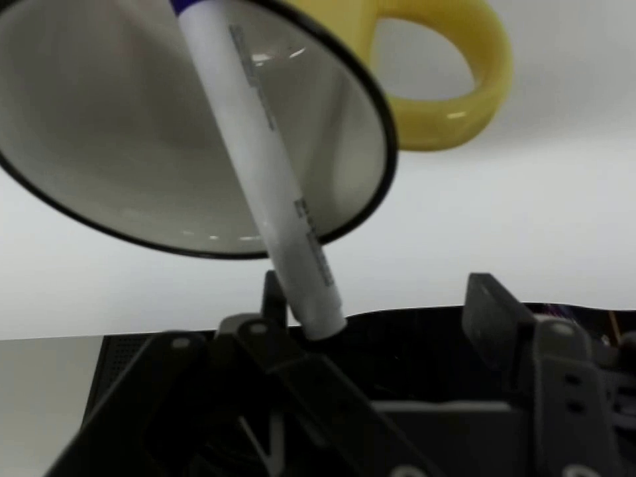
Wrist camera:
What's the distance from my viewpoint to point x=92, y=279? 39.1 centimeters
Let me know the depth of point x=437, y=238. 31.8 centimeters
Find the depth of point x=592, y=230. 30.3 centimeters
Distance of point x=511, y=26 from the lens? 18.1 centimeters
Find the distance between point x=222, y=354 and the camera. 11.8 centimeters
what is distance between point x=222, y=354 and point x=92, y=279 31.8 centimeters
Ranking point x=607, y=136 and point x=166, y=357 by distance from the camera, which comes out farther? point x=607, y=136
